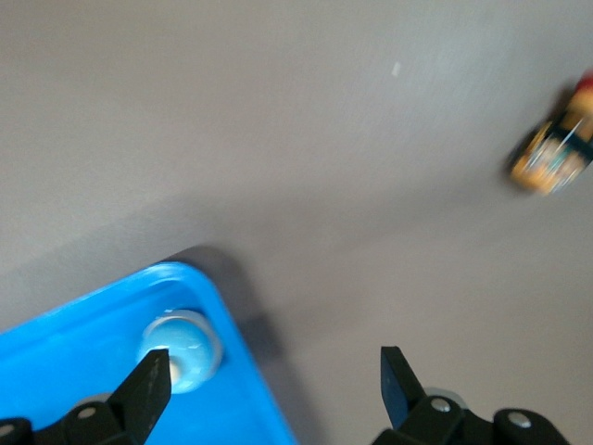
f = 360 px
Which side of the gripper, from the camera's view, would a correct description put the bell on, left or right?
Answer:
left
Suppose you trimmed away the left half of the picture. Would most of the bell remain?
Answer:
no
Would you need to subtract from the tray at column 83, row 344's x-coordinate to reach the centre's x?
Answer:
no
